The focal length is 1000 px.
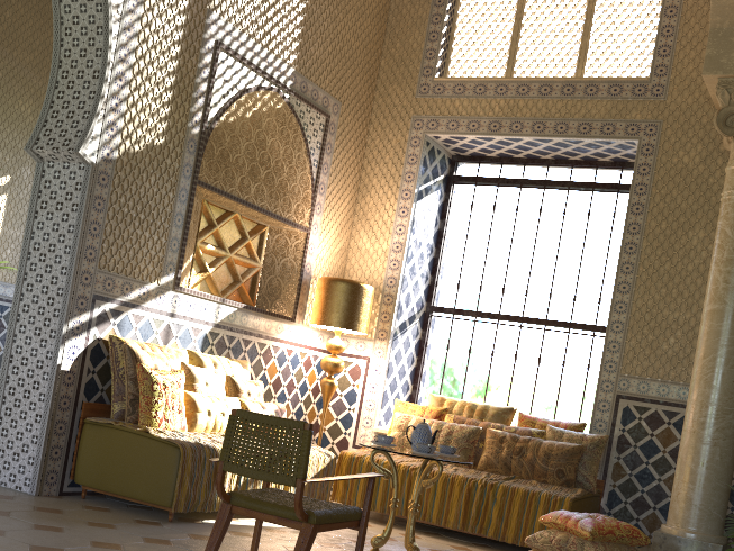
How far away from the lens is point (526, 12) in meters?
13.5

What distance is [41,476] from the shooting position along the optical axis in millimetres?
8944

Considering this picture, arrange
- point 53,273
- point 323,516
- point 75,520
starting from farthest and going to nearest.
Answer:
point 53,273 → point 75,520 → point 323,516

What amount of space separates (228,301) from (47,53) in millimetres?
6344

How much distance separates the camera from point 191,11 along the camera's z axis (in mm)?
10405

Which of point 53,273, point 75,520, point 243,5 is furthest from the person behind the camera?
point 243,5

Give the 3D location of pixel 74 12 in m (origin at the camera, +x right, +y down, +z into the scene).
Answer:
(-2.72, -2.43, 9.55)

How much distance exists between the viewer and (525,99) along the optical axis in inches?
509

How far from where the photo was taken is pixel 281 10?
1182cm

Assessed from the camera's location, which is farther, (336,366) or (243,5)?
(336,366)

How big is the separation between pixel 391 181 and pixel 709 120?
160 inches

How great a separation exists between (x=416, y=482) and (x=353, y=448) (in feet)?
12.6

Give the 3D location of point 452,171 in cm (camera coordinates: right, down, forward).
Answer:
(120, -144, 1427)

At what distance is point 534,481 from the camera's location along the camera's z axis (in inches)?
435

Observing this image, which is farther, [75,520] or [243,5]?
[243,5]

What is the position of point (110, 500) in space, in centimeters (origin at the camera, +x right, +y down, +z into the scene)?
(-249, 218, 943)

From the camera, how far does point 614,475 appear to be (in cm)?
1152

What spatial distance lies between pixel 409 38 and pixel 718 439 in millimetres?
6785

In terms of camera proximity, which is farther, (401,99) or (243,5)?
(401,99)

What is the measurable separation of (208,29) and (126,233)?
2.40 m

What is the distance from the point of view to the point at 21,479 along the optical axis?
29.6ft

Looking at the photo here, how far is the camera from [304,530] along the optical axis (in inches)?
243

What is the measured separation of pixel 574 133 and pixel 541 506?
186 inches
